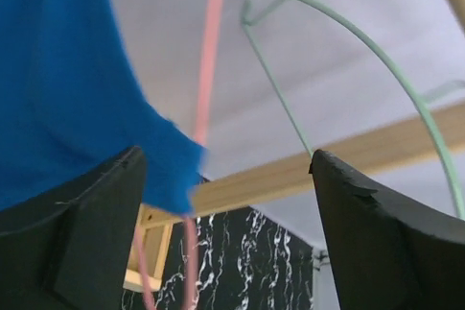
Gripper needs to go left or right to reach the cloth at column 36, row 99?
Left.

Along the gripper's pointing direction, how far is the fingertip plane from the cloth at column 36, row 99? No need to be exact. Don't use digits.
Nine centimetres.

